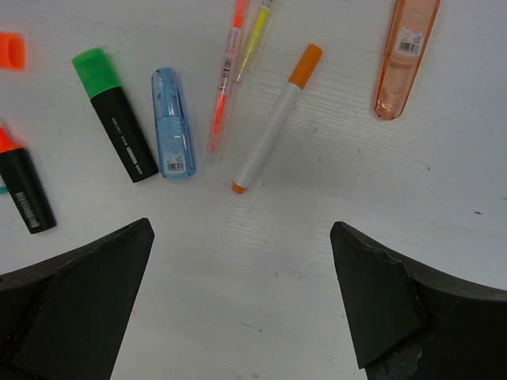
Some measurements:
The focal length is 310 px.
> Measure the blue highlighter at (177, 160) for me, longest side. (Unit: cm)
8.5 centimetres
> Teleop here, how wide is the blue highlighter at (177, 160) so I can set the jaws, in cm?
2.5 centimetres
> Which is more close to camera, the orange-black highlighter at (18, 173) or the orange correction pen at (414, 15)?
The orange correction pen
> Camera distance of the blue highlighter at (177, 160), in cm?
24.2 centimetres
